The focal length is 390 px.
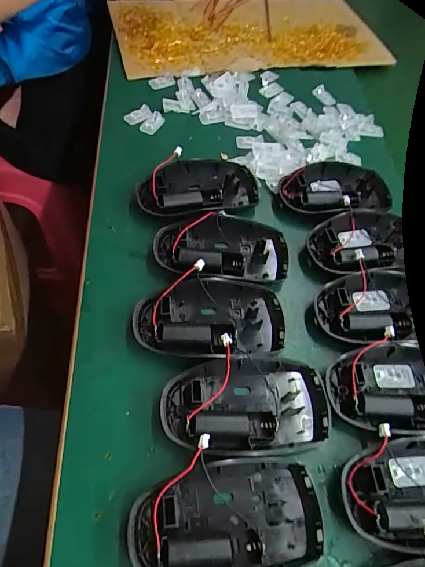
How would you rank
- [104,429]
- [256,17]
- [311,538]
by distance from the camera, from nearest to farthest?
1. [311,538]
2. [104,429]
3. [256,17]

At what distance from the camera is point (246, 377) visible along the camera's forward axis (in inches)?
10.27

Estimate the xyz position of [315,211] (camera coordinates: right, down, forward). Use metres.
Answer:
(0.089, -0.062, 0.335)

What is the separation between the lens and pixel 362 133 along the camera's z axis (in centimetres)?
42.0

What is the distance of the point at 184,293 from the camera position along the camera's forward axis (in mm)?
279

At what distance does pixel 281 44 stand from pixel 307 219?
0.29 metres

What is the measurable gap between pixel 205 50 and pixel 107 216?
27.9cm

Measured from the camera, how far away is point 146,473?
23.0 centimetres

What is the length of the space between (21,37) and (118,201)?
1.364 ft

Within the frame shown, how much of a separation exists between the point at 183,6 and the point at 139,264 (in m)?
0.43

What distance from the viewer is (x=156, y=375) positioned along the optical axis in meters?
0.26

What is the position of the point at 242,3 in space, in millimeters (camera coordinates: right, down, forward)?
(43, -394, 544)

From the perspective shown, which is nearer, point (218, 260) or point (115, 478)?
point (115, 478)

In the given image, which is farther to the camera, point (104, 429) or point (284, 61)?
point (284, 61)

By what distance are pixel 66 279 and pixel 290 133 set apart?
66.8 cm

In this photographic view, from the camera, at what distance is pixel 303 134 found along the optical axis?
403mm

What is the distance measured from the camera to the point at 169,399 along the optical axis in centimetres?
24.3

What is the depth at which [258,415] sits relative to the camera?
0.788 ft

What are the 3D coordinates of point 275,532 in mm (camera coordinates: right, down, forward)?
(35, 141, 218)

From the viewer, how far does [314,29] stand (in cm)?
51.7

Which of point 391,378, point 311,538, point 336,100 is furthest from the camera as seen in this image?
point 336,100

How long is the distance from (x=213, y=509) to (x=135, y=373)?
0.312 ft

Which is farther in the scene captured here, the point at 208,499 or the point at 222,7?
the point at 222,7
